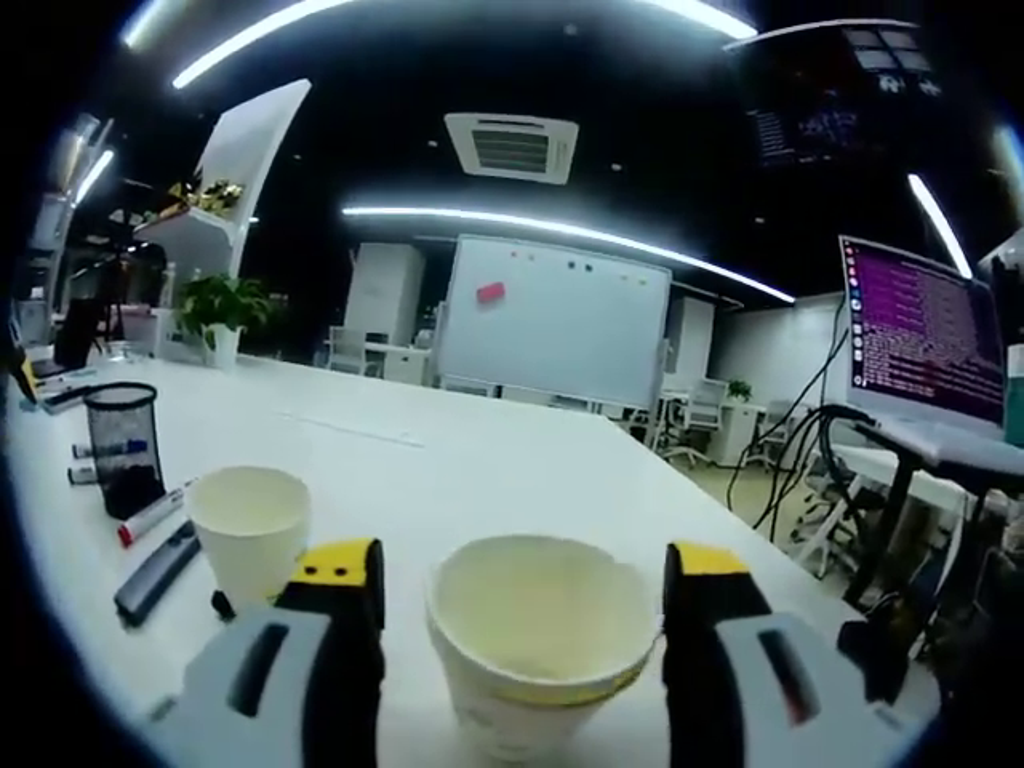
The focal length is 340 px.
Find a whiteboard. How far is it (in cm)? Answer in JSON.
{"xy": [573, 328], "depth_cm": 130.7}
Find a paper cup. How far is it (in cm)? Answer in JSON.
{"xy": [258, 524], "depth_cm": 13.1}
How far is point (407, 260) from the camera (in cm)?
552.2
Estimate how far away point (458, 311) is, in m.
1.317
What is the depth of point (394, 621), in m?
0.153
